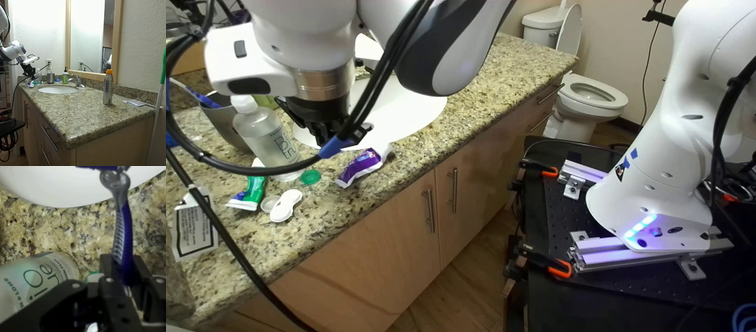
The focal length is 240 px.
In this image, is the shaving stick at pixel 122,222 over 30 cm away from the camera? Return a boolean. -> false
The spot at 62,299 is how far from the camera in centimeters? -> 10.9 cm
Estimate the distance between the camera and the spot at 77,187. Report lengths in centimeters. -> 25.8 cm
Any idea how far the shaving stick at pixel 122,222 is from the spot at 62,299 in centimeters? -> 6.9 cm
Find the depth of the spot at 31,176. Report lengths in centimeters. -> 28.6 cm
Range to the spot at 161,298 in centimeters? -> 11.5 cm
